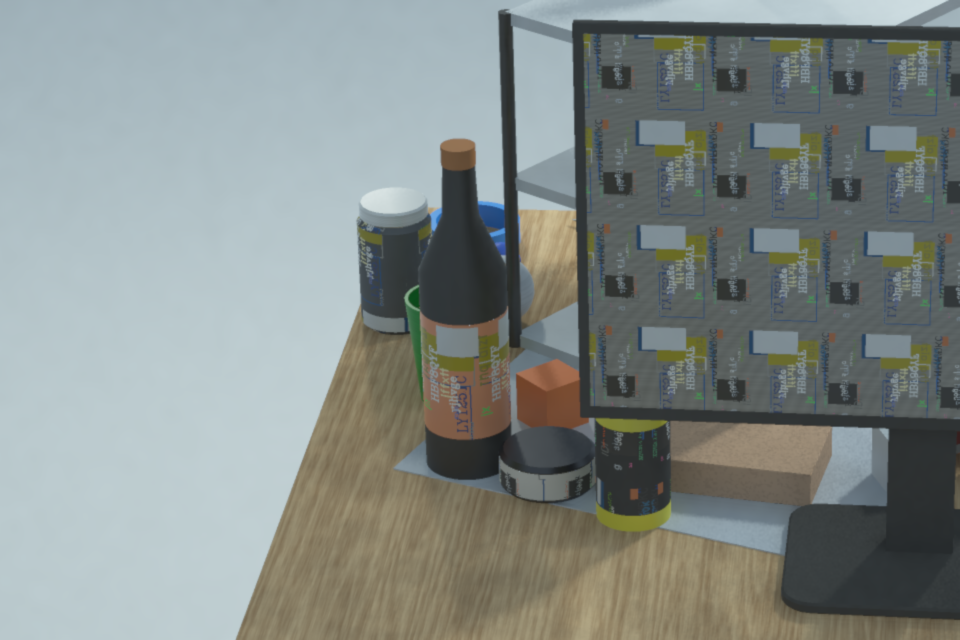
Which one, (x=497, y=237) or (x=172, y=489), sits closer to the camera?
(x=497, y=237)

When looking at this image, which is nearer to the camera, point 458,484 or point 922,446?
point 922,446

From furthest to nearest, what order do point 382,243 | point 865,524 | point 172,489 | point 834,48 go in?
1. point 172,489
2. point 382,243
3. point 865,524
4. point 834,48

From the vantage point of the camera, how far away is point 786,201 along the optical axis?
2629 millimetres

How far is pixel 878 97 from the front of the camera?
8.468 feet

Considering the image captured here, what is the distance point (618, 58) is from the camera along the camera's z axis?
2597mm

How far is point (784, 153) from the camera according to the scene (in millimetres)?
2612

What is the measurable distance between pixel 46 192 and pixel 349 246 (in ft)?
1.937

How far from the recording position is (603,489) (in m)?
2.825

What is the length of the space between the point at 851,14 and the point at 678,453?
1.409 feet

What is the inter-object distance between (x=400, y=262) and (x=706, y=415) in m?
0.517

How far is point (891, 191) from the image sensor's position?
261.3 cm

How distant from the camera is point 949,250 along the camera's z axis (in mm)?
2628

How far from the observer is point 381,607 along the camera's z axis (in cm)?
273.0

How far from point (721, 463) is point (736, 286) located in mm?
249

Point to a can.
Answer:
[547,464]

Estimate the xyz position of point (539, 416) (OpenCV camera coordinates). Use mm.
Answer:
(53, 86, 2988)

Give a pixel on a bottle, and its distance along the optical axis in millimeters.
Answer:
[633,473], 2803 millimeters

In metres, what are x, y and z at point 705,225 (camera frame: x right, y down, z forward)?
(0.179, -0.075, 2.648)
